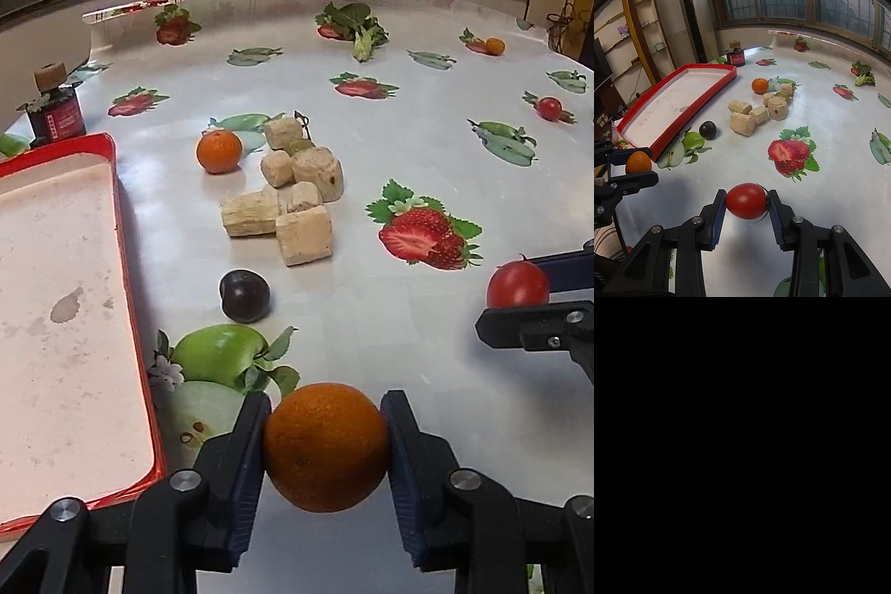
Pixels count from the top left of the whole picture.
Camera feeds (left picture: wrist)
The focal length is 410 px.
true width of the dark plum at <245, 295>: 27 mm.
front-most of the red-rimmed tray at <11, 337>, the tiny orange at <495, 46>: The red-rimmed tray.
